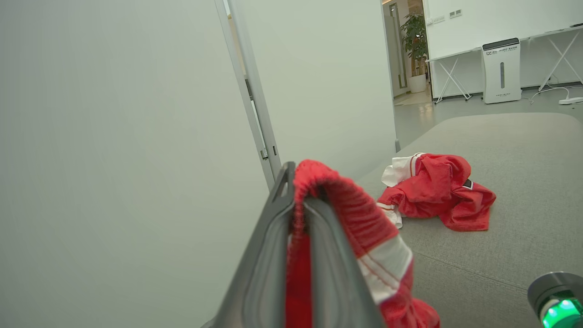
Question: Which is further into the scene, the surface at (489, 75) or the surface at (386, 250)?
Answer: surface at (489, 75)

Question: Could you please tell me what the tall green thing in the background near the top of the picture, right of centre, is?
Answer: It is a leafy potted plant.

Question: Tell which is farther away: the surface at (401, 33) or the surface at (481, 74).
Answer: surface at (401, 33)

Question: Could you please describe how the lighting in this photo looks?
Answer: The scene is lit with soft, fairly even indoor light.

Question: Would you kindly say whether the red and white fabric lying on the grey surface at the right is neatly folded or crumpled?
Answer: Crumpled in a loose heap.

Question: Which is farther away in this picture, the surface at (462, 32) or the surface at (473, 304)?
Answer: surface at (462, 32)

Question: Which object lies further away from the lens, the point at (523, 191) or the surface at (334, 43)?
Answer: surface at (334, 43)

